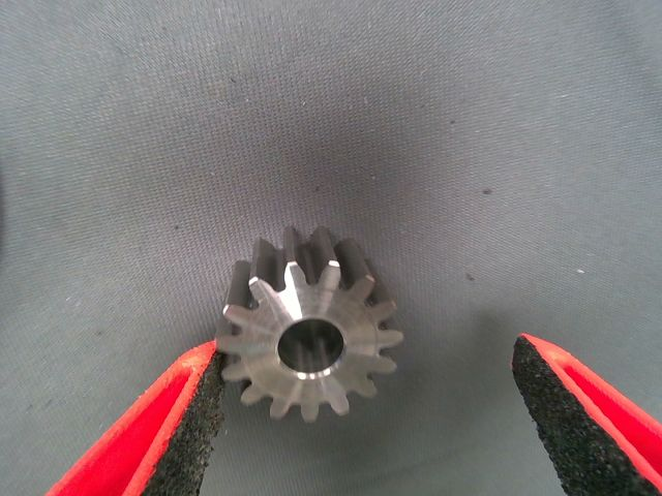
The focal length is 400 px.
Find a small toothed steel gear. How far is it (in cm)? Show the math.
Pixel: (306, 310)
Endpoints: (225, 305), (393, 345)
Size in the image = sqrt((393 - 225)**2 + (345 - 305)**2) = 173 px
True size ~ 3.8 cm
Distance = focal length * true size / size in the image = 400 * 3.8 / 173 = 8.8 cm
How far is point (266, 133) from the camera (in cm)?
9.5
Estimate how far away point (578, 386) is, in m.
0.076
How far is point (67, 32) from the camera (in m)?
0.082
